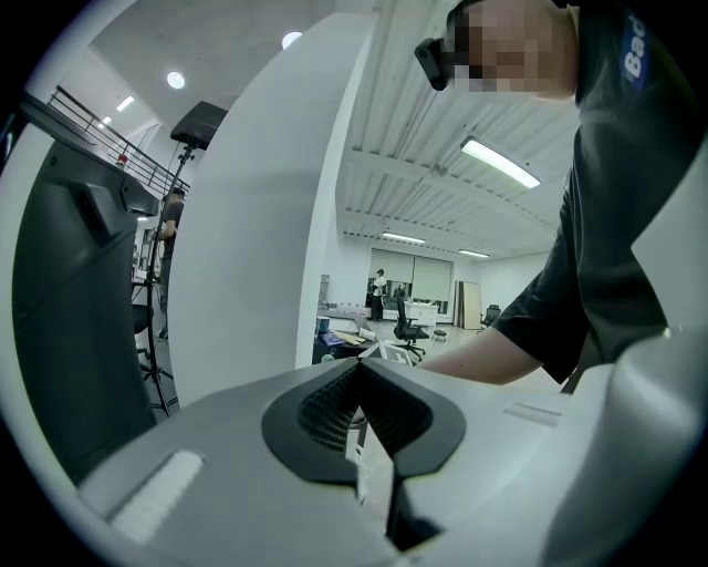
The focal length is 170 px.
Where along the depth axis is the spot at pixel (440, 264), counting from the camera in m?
5.23
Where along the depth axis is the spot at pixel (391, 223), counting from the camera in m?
3.98
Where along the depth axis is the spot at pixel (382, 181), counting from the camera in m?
2.50
